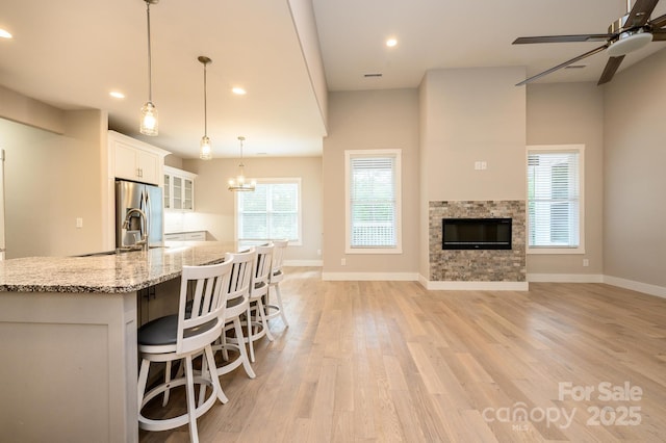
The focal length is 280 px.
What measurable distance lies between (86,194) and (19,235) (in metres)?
1.15

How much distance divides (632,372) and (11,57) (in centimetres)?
598

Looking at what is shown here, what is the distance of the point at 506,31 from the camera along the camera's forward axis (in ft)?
12.2

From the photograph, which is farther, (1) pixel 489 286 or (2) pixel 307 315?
(1) pixel 489 286

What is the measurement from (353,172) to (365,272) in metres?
1.96

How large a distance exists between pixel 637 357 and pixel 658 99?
4177 millimetres

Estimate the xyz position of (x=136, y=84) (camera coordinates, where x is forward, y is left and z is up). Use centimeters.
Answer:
(328, 231, 161)

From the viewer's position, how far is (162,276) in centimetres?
140

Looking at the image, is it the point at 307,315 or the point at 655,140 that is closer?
the point at 307,315

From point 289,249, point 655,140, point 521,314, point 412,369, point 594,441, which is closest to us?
point 594,441

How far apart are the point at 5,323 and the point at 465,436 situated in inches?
90.0

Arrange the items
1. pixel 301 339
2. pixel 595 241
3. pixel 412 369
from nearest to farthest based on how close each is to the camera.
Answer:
pixel 412 369, pixel 301 339, pixel 595 241

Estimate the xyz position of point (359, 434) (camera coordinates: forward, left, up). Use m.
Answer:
(1.51, -0.14, -1.16)

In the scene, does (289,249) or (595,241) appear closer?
(595,241)

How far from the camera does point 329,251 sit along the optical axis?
5.34 meters

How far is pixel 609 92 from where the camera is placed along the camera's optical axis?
4.90 meters

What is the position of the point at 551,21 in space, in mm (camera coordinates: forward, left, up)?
(3537, -2774, 2549)

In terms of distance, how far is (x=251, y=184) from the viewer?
18.2ft

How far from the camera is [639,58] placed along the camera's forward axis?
14.2ft

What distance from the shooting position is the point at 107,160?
13.4ft

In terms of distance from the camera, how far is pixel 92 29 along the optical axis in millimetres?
2283

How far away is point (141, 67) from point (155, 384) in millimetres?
3014

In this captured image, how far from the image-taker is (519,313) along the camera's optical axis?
3420mm
